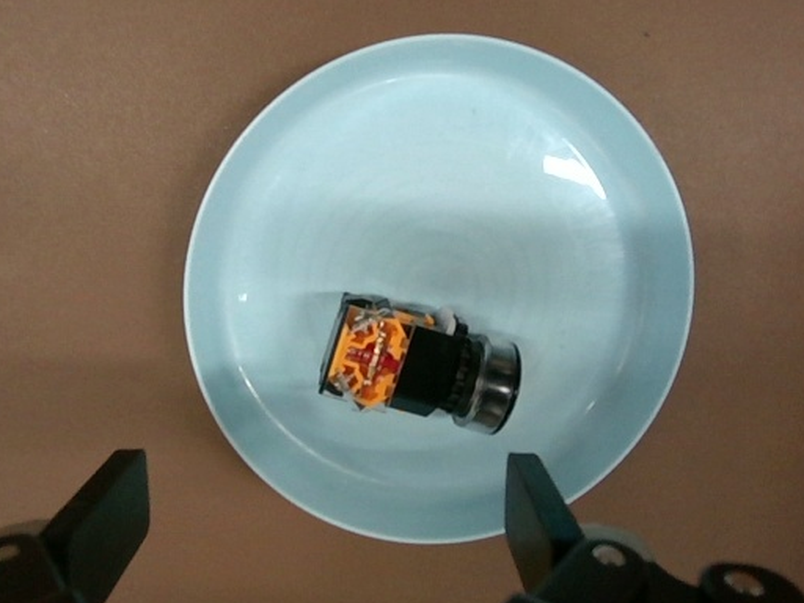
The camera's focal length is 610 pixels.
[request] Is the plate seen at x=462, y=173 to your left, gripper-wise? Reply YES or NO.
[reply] NO
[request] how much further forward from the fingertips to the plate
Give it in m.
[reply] It's 0.074 m.
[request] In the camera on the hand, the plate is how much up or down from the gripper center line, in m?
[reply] About 0.087 m up.
